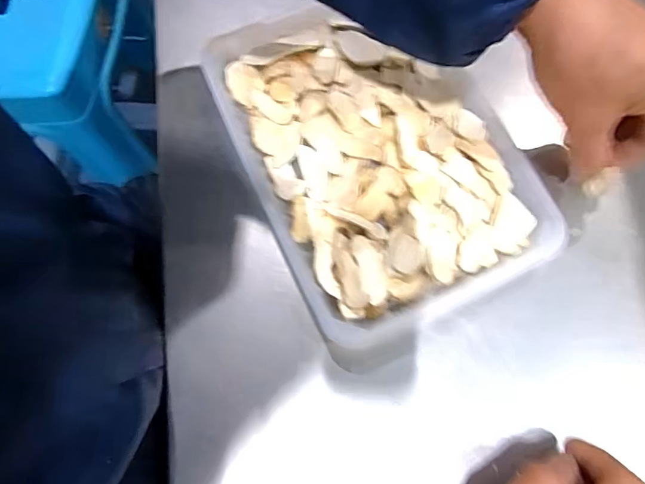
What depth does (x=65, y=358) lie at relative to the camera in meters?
0.201

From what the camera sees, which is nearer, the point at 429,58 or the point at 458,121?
the point at 429,58

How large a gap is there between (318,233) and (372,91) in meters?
0.107

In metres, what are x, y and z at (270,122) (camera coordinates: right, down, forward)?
(-0.035, -0.081, 0.313)

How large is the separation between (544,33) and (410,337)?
18.0cm

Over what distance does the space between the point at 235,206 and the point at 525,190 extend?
19.2 cm

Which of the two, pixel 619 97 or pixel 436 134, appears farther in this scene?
pixel 436 134

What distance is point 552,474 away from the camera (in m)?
0.219

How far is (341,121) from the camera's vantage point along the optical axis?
31.4 cm

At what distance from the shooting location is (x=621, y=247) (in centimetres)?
29.2

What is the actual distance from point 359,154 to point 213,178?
102mm

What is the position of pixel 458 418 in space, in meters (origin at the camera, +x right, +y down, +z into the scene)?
(0.081, 0.105, 0.265)

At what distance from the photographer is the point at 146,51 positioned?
1.142 meters

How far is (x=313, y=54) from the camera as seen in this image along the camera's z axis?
334 mm

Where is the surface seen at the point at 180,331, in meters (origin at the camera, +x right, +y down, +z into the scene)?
(-0.088, 0.056, 0.287)

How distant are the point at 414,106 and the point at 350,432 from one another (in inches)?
8.65

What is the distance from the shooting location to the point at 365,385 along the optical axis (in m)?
0.289

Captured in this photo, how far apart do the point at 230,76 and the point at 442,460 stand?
0.947ft

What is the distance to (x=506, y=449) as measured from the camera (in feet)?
0.833

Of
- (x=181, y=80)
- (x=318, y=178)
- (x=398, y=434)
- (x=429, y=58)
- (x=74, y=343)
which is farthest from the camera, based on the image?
(x=181, y=80)

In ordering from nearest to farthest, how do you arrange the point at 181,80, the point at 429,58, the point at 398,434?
1. the point at 429,58
2. the point at 398,434
3. the point at 181,80

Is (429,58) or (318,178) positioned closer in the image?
(429,58)

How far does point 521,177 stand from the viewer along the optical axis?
28.9cm
